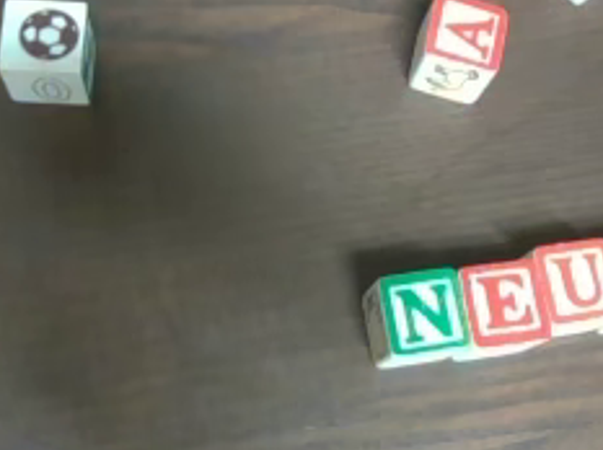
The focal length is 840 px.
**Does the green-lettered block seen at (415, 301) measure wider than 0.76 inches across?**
yes

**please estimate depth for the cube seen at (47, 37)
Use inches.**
Estimated at 12.1 inches.

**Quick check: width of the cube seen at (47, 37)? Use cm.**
Probably around 3.3 centimetres.

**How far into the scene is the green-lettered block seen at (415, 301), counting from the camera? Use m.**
Estimated at 0.297 metres.

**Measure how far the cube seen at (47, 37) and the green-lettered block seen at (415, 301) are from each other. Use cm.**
Close to 16.4 centimetres.

